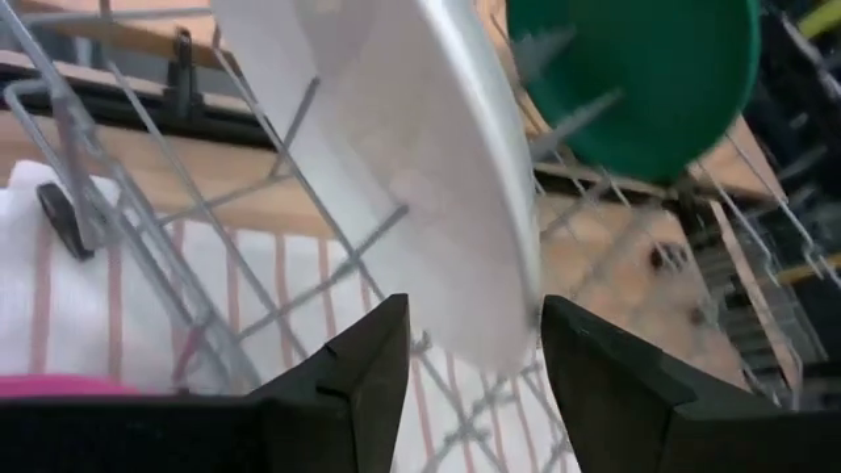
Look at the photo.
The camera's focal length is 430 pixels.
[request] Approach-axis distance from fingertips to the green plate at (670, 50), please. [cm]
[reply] 26.1 cm
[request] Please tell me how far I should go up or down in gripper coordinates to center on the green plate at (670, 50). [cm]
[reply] 8.3 cm up
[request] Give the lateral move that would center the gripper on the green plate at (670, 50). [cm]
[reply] 18.0 cm right
